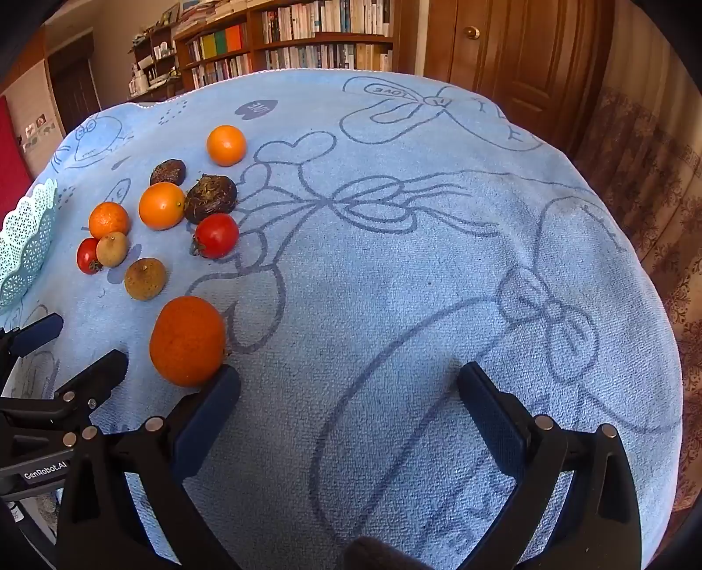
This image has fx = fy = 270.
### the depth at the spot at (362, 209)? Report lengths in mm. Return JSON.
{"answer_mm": 173}

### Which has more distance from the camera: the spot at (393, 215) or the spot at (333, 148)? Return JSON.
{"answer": "spot at (333, 148)"}

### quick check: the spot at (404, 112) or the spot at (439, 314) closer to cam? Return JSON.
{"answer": "spot at (439, 314)"}

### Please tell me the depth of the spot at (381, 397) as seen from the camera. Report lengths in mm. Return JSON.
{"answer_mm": 105}

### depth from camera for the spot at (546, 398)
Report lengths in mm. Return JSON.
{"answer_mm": 95}

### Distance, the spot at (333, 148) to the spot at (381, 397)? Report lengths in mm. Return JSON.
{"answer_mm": 208}

